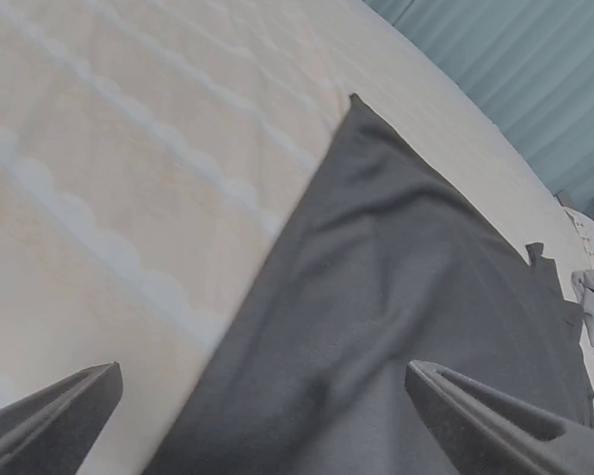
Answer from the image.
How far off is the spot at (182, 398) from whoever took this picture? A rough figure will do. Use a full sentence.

In camera coordinates, the spot at (182, 398) has a depth of 12 centimeters.

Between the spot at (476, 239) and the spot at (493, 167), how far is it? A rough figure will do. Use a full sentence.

The distance of the spot at (493, 167) from the spot at (476, 239) is about 41 centimeters.

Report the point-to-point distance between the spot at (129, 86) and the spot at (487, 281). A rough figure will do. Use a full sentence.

The segment joining the spot at (129, 86) and the spot at (487, 281) has a length of 37 centimeters.

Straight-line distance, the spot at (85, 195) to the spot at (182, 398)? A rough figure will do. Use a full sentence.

The direct distance between the spot at (85, 195) and the spot at (182, 398) works out to 10 centimeters.

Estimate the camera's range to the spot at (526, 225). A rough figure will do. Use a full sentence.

The distance between the lens and the spot at (526, 225) is 57 centimeters.

